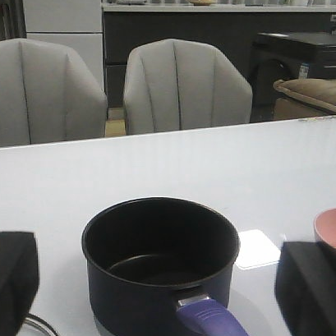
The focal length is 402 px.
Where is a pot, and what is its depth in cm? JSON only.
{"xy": [160, 265], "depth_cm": 52.1}
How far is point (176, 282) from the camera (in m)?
0.493
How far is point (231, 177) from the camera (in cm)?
78.4
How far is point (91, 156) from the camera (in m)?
0.865
